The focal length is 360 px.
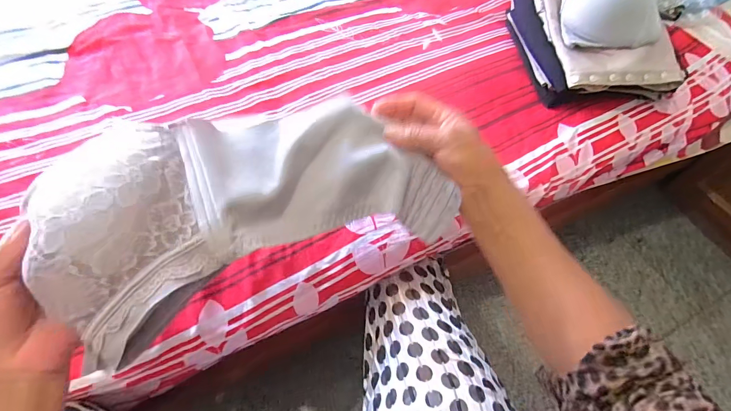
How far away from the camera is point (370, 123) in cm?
34.5

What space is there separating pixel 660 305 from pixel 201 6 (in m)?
1.305

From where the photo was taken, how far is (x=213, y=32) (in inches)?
27.36

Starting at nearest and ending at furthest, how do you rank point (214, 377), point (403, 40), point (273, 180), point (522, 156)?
point (273, 180), point (522, 156), point (403, 40), point (214, 377)

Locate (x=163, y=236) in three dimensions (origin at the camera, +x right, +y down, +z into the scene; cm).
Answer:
(-14.8, 2.3, 26.6)

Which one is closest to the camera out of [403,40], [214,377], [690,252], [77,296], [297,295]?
[77,296]

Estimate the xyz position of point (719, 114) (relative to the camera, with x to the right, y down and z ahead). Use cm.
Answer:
(64.6, -16.6, 66.2)

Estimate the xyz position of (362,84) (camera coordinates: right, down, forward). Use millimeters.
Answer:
(-6, -208, 622)

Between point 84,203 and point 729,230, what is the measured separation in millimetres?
1449

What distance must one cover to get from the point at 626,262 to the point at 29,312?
3.965 ft

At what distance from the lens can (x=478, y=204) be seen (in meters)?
0.340

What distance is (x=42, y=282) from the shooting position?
9.45 inches

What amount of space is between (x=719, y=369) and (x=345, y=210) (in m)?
1.102

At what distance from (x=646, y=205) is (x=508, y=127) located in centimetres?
78.5

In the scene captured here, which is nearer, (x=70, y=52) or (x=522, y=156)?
(x=522, y=156)

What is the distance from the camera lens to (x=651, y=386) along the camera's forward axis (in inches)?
11.16

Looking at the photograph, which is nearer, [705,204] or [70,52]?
[70,52]

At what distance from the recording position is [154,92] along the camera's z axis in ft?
1.951

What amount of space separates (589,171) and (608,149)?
50mm

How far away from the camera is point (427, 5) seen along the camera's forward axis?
773mm

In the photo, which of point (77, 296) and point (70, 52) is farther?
point (70, 52)

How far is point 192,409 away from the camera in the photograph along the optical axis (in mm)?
774

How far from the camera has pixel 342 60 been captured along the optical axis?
66.4cm
